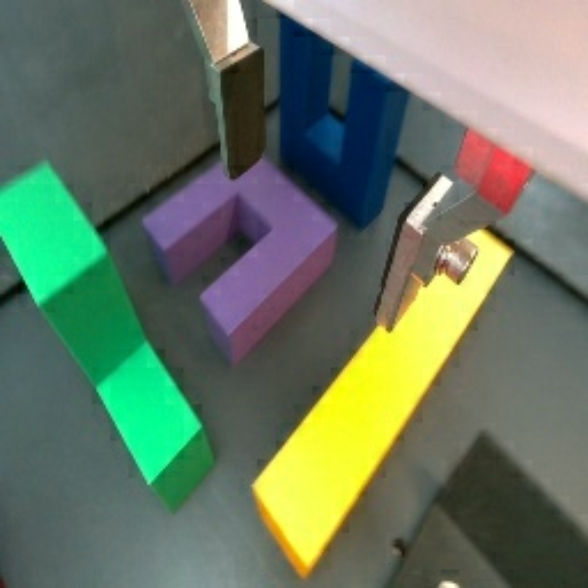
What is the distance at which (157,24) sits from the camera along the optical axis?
29.7cm

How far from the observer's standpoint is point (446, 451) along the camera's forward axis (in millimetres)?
216

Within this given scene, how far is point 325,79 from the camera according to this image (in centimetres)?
28.4

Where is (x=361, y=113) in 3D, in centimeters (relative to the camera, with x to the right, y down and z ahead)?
(5.0, -9.3, 24.2)

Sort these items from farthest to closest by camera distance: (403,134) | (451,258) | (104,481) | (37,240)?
(403,134) > (104,481) > (37,240) > (451,258)

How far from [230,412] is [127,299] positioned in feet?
0.28

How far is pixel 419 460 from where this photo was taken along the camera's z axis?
0.701ft

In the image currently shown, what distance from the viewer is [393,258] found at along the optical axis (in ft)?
0.40

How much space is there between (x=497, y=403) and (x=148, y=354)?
0.708ft

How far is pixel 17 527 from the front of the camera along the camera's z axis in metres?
0.19

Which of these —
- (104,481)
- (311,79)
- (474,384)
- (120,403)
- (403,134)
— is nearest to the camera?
(120,403)

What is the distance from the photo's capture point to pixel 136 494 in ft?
0.66

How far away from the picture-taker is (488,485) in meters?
0.18

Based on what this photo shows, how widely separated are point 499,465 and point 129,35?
33.9 cm

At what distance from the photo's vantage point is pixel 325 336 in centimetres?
25.1

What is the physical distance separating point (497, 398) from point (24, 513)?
287 mm

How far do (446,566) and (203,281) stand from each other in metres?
0.20

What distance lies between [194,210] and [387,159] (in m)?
0.14

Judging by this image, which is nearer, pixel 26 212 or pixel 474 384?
pixel 26 212

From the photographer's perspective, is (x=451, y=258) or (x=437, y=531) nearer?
(x=451, y=258)

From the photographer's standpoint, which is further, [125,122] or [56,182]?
[125,122]

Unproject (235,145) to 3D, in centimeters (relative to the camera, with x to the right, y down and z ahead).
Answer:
(-2.0, -4.5, 14.1)

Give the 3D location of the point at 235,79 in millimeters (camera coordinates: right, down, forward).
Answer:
(-18, -58, 126)
